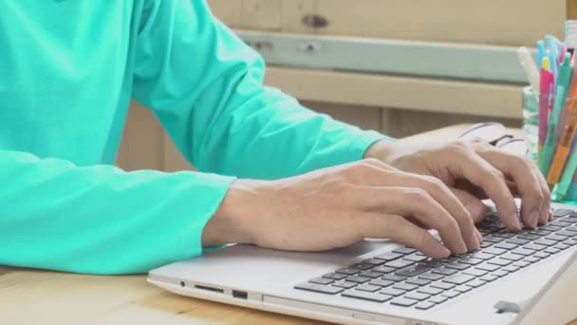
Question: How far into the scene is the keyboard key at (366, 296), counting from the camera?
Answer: 107.0 cm

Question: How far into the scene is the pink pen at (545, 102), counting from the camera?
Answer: 148.1 cm

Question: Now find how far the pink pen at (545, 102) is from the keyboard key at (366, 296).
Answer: 47.5 cm

